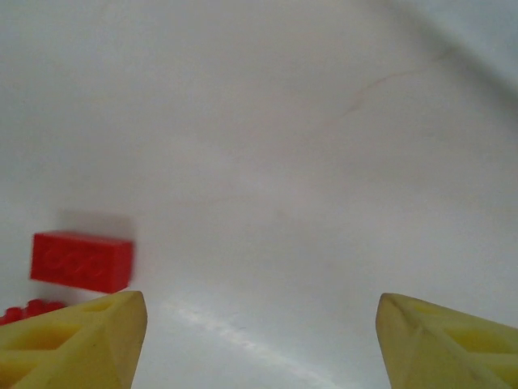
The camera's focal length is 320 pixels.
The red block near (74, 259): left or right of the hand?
left
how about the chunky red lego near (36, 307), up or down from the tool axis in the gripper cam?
down
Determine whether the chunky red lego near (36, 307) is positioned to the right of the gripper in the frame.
no
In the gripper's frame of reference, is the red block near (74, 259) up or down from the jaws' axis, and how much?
down: 59 millimetres
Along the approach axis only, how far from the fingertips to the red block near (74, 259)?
96 millimetres
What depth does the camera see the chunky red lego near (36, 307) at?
221 millimetres
